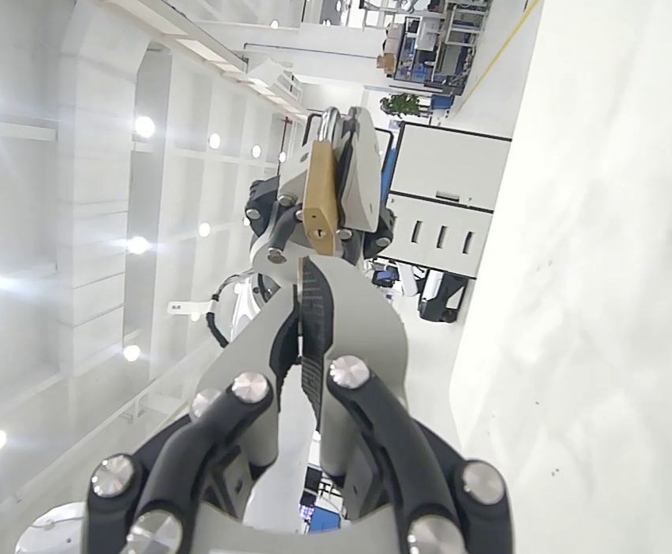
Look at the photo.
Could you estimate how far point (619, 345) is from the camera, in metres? Estimated at 0.264 metres.
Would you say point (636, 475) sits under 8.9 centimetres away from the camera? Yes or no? no
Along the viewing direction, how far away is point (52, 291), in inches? The camera is 143.7 inches from point (52, 291).
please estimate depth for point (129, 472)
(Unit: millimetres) Close to 73 millimetres.
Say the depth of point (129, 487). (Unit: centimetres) Point (129, 487) sits about 7.0 centimetres away.
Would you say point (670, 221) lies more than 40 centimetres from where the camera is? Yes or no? no
